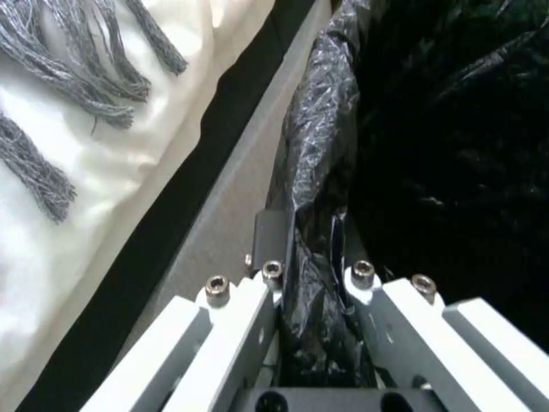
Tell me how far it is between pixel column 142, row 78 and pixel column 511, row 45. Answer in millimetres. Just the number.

264

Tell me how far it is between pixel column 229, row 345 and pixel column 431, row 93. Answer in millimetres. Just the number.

165

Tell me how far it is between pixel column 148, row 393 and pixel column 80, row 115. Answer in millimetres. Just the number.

205

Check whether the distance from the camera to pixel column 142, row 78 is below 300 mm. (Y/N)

Y

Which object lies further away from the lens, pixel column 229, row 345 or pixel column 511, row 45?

pixel column 511, row 45

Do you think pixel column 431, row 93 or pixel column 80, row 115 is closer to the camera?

pixel column 431, row 93

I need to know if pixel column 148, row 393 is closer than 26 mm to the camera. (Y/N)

N

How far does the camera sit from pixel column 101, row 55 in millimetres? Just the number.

216

